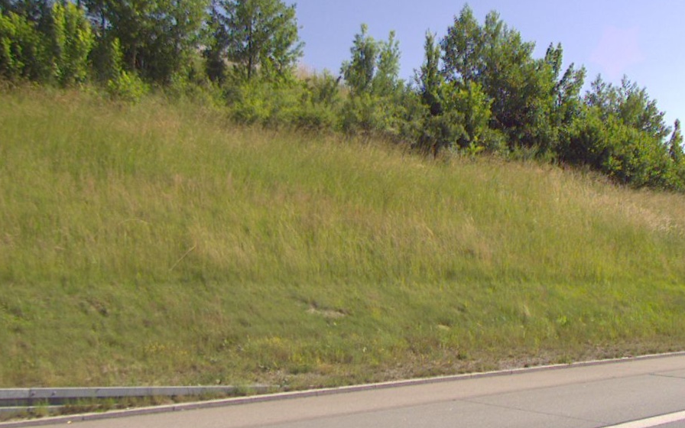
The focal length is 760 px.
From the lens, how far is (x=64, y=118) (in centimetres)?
1763

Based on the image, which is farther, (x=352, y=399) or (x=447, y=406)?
(x=352, y=399)

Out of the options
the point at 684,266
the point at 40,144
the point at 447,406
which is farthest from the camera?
the point at 684,266

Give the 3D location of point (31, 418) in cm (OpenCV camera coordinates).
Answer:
(-333, 211, 807)

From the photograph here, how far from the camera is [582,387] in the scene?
11092 millimetres

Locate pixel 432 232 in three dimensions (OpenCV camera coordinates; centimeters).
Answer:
(238, 48, 2005)

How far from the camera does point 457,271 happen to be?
18333 mm

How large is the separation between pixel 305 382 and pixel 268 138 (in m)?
12.3

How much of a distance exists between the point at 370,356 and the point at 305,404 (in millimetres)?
3136

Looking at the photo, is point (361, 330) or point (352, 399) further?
point (361, 330)

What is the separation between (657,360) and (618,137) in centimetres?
2286

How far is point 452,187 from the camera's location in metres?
25.2

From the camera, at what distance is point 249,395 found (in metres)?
9.83

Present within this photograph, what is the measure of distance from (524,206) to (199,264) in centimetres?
1462

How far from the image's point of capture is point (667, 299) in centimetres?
2248

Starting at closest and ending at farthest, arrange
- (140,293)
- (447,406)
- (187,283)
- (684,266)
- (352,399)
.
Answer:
(447,406)
(352,399)
(140,293)
(187,283)
(684,266)

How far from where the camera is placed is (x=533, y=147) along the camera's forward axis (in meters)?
33.7

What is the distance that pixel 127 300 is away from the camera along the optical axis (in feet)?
40.0

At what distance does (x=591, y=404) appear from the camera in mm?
9468

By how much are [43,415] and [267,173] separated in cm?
1242

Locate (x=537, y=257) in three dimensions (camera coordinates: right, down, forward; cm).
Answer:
(562, 121, 2162)

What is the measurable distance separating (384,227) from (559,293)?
486cm

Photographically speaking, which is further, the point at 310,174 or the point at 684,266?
the point at 684,266
